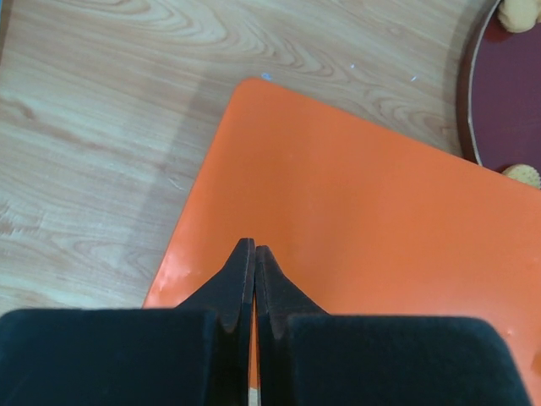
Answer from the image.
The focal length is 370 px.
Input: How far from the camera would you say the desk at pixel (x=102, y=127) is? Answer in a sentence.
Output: The desk at pixel (x=102, y=127) appears at a camera distance of 0.296 metres.
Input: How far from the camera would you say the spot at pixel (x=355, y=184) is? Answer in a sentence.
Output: The spot at pixel (x=355, y=184) appears at a camera distance of 0.241 metres.
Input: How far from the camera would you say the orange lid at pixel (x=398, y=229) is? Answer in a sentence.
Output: The orange lid at pixel (x=398, y=229) appears at a camera distance of 0.242 metres.
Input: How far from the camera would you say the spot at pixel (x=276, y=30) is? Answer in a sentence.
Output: The spot at pixel (x=276, y=30) appears at a camera distance of 0.324 metres.
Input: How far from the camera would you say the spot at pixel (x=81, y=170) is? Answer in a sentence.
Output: The spot at pixel (x=81, y=170) appears at a camera distance of 0.294 metres.
